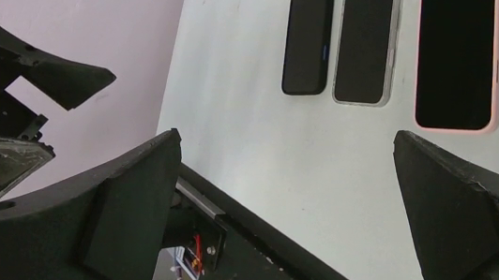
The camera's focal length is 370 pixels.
> The pink phone case seen at (495, 103) closer than 400 mm to the fingertips? (Y/N)
Y
